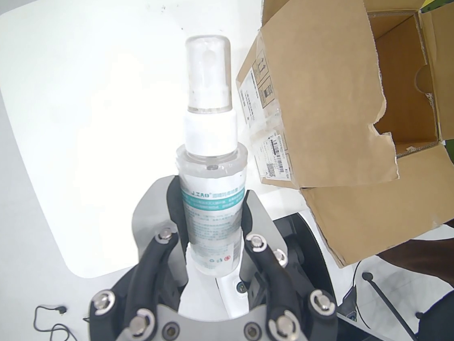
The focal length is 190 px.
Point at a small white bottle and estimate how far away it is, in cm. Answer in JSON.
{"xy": [211, 161], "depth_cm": 9.7}
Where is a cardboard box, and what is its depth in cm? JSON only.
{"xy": [376, 194], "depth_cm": 28.6}
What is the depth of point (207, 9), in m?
0.384
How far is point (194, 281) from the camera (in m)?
1.091
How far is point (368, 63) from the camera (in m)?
0.131
